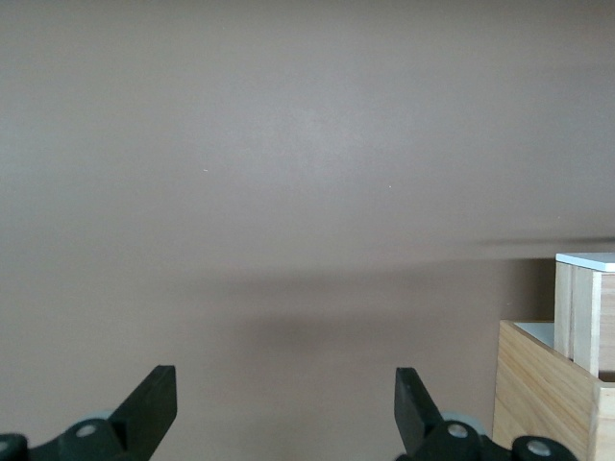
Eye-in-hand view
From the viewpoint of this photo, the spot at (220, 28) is 52 centimeters away.
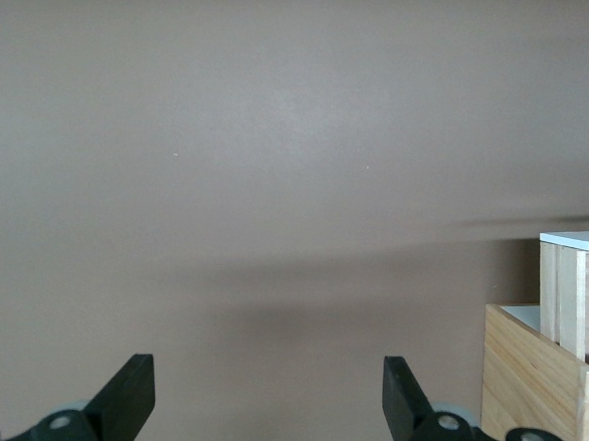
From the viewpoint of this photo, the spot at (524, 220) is 56 centimeters away.
